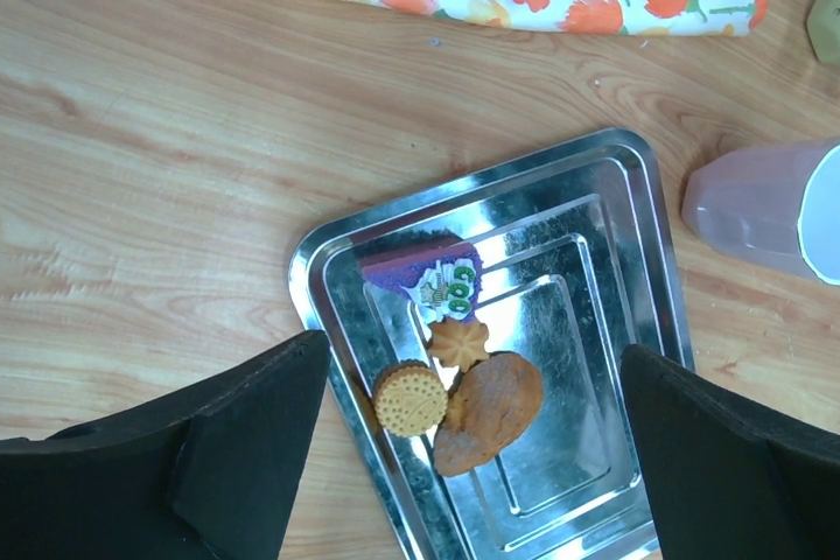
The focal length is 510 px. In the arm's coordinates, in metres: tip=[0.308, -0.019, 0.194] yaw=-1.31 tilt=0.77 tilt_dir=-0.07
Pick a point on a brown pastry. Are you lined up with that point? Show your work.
Brown pastry: pixel (496, 401)
Going straight down, the gripper lands at: (398, 276)
Offset right in the image ~ 0.067 m
Offset up in the image ~ -0.087 m
Image right, in the arm's axes = (cos(yaw), sin(yaw)) = (cos(-1.31), sin(-1.31)) = (0.258, -0.966)
Image up, in the arm's axes = (-sin(yaw), cos(yaw)) = (0.966, 0.258)
Move = offset right * image right + offset up * image up = 0.067 * (0.258, -0.966) + (-0.087) * (0.966, 0.258) = (-0.067, -0.087) m
New position = tip + move = (0.308, -0.019) + (-0.067, -0.087) = (0.241, -0.106) m
Length of the move = sqrt((-0.067)**2 + (-0.087)**2) = 0.110 m
Lined up (within 0.02 m)? 0.110 >= 0.02, so no
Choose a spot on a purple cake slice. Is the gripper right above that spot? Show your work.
Purple cake slice: pixel (431, 271)
Going straight down, the gripper lands at: (398, 276)
Offset right in the image ~ 0.018 m
Offset up in the image ~ 0.003 m
Image right, in the arm's axes = (cos(yaw), sin(yaw)) = (cos(-1.31), sin(-1.31)) = (0.258, -0.966)
Image up, in the arm's axes = (-sin(yaw), cos(yaw)) = (0.966, 0.258)
Move = offset right * image right + offset up * image up = 0.018 * (0.258, -0.966) + 0.003 * (0.966, 0.258) = (0.008, -0.017) m
New position = tip + move = (0.308, -0.019) + (0.008, -0.017) = (0.316, -0.036) m
Length of the move = sqrt(0.008**2 + (-0.017)**2) = 0.019 m
Lined up (within 0.02 m)? 0.019 < 0.02, so yes
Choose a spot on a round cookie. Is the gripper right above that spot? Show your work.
Round cookie: pixel (410, 396)
Going straight down, the gripper lands at: (398, 276)
Offset right in the image ~ 0.011 m
Offset up in the image ~ -0.083 m
Image right, in the arm's axes = (cos(yaw), sin(yaw)) = (cos(-1.31), sin(-1.31)) = (0.258, -0.966)
Image up, in the arm's axes = (-sin(yaw), cos(yaw)) = (0.966, 0.258)
Move = offset right * image right + offset up * image up = 0.011 * (0.258, -0.966) + (-0.083) * (0.966, 0.258) = (-0.077, -0.032) m
New position = tip + move = (0.308, -0.019) + (-0.077, -0.032) = (0.231, -0.051) m
Length of the move = sqrt((-0.077)**2 + (-0.032)**2) = 0.083 m
Lined up (within 0.02 m)? 0.083 >= 0.02, so no
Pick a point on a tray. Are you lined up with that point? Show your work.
Tray: pixel (558, 212)
Going straight down, the gripper lands at: (398, 276)
Offset right in the image ~ 0.115 m
Offset up in the image ~ 0.038 m
Image right, in the arm's axes = (cos(yaw), sin(yaw)) = (cos(-1.31), sin(-1.31)) = (0.258, -0.966)
Image up, in the arm's axes = (-sin(yaw), cos(yaw)) = (0.966, 0.258)
Move = offset right * image right + offset up * image up = 0.115 * (0.258, -0.966) + 0.038 * (0.966, 0.258) = (0.066, -0.101) m
New position = tip + move = (0.308, -0.019) + (0.066, -0.101) = (0.374, -0.120) m
Length of the move = sqrt(0.066**2 + (-0.101)**2) = 0.121 m
Lined up (within 0.02 m)? 0.121 >= 0.02, so no
